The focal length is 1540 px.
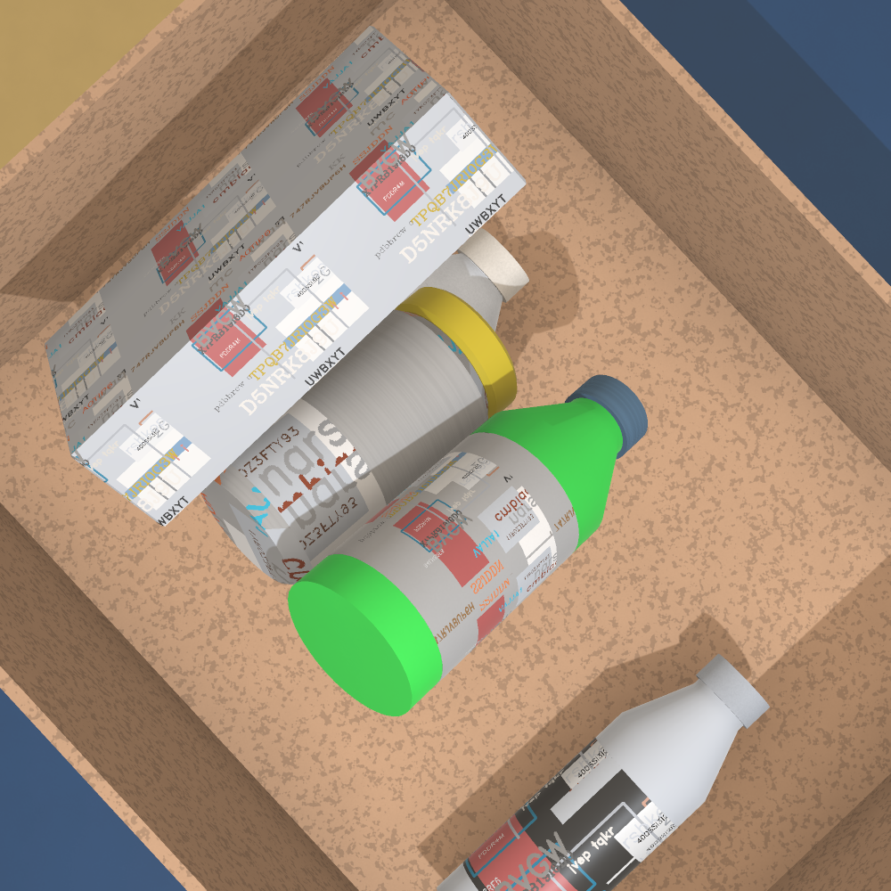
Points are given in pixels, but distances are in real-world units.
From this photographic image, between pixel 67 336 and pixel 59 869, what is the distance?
24.6cm

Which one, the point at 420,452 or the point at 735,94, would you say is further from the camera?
the point at 735,94

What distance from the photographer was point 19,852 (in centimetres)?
66.3

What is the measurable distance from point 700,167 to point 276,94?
0.639 feet

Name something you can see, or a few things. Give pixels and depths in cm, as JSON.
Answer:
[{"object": "jar", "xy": [363, 434], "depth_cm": 53.4}, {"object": "box", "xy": [273, 275], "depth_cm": 49.3}]

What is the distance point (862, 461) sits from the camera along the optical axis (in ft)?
2.19

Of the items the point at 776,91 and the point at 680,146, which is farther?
the point at 776,91

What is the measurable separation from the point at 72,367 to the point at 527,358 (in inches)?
8.21

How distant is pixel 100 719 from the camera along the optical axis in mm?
542

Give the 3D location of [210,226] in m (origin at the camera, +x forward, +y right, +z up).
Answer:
(0.540, -0.082, 0.077)

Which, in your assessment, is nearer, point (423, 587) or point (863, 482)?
point (423, 587)

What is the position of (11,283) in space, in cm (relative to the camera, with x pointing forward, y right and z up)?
(58.7, -16.6, 6.2)

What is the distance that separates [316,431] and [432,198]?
0.299 ft

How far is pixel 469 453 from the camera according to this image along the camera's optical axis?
1.745 ft

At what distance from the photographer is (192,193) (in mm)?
670

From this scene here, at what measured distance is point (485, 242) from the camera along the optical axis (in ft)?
2.06

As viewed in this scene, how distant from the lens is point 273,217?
510 millimetres

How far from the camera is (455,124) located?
1.604 feet
